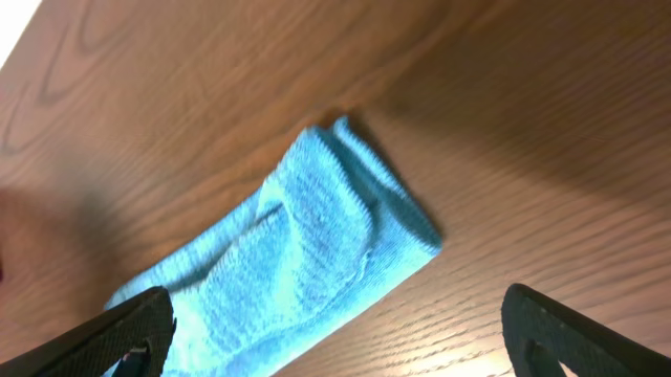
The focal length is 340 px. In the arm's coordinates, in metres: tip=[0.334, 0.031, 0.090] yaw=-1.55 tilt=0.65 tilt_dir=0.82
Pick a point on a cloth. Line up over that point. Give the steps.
Cloth: at (329, 236)
Spot straight below the gripper: (412, 259)
Offset right in the picture ≈ -0.045 m
Offset up in the picture ≈ 0.008 m
Picture right, in the arm's axes = (cos(yaw), sin(yaw)) = (cos(-1.55), sin(-1.55)) = (0.021, -1.000)
Picture up, in the arm's axes = (-sin(yaw), cos(yaw)) = (1.000, 0.021)
Move = offset right × picture right + offset up × picture up = -0.045 × (0.021, -1.000) + 0.008 × (1.000, 0.021) = (0.007, 0.045) m
New position = tip + move = (0.334, 0.031) + (0.007, 0.045) = (0.341, 0.076) m
Distance to move = √(0.007² + 0.045²) = 0.046 m
Already lined up (within 0.02 m)? 0.046 ≥ 0.02, so no
